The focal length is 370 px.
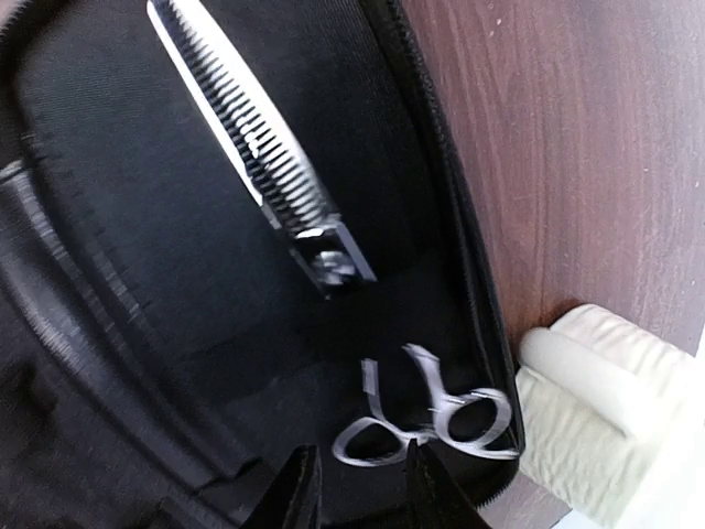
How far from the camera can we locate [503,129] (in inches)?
5.04

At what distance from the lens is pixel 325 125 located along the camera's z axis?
92 millimetres

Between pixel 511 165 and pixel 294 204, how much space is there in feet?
0.29

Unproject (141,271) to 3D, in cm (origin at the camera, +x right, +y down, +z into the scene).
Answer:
(-5.4, 0.2, 8.3)

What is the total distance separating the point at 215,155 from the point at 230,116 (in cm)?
1.0

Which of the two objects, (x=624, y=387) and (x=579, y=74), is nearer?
(x=624, y=387)

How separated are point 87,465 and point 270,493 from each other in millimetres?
63

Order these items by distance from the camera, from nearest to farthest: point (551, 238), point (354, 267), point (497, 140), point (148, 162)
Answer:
1. point (148, 162)
2. point (354, 267)
3. point (497, 140)
4. point (551, 238)

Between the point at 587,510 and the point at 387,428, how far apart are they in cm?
10.5

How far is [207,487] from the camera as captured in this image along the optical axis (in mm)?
103

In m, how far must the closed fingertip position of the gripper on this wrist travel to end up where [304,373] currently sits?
0.03

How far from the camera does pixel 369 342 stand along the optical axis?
11.4cm

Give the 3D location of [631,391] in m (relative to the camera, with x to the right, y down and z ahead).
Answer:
(0.103, 0.048, 0.108)

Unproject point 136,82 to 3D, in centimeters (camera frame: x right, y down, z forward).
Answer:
(-5.3, -4.3, 7.1)

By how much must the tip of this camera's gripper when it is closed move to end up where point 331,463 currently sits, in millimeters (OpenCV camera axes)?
(-11, 18, 29)

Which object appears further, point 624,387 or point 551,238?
point 551,238

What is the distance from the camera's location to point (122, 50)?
2.63 inches

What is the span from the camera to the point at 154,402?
3.52 inches

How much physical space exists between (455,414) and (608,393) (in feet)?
0.20

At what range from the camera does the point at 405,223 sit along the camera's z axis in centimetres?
10.7

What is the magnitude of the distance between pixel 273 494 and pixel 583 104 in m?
0.19

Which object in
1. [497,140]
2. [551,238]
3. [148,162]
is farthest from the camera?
[551,238]

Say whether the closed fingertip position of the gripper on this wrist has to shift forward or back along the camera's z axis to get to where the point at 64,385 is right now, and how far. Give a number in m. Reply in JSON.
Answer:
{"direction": "back", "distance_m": 0.020}

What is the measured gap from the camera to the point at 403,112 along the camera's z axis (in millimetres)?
97

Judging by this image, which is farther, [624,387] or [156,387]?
[624,387]

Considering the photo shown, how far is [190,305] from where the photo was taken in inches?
3.57

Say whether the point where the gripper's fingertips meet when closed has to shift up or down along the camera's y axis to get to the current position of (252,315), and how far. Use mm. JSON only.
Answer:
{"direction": "up", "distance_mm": 40}
